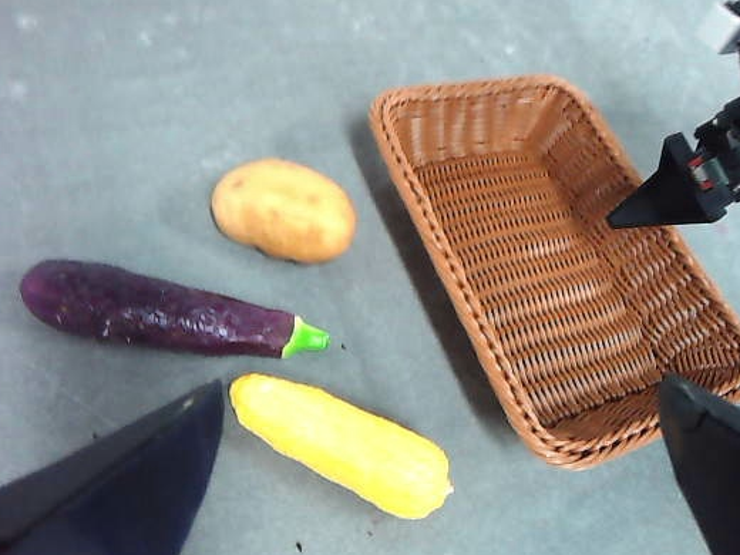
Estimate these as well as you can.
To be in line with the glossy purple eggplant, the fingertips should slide 0.162 meters to the left.
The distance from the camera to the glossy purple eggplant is 0.365 meters.
